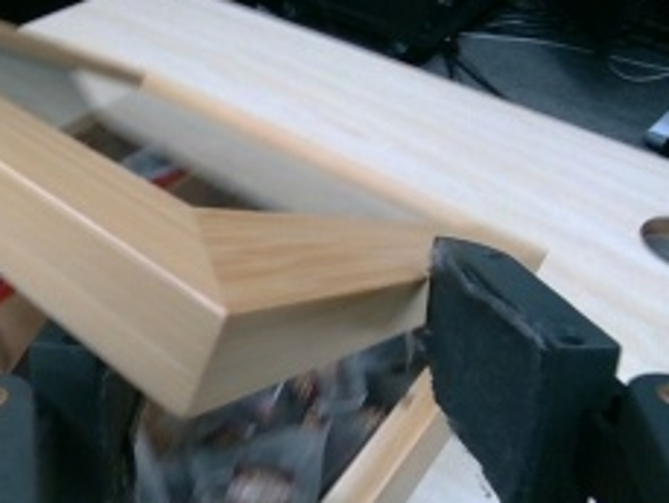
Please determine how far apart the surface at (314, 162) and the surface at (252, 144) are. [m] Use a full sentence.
A string stretched from the surface at (314, 162) to the surface at (252, 144) would measure 0.033 metres.
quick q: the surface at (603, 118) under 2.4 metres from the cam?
yep
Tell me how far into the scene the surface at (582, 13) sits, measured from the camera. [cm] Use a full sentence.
The surface at (582, 13) lies at roughly 176.3 centimetres from the camera.
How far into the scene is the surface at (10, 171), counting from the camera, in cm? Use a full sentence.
The range from the camera to the surface at (10, 171) is 7.2 centimetres.
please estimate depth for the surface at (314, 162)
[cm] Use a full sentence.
From the viewpoint of this photo, the surface at (314, 162) is 30.5 centimetres away.
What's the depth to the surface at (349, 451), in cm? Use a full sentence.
Relative to the camera, the surface at (349, 451) sits at a depth of 21.8 centimetres.
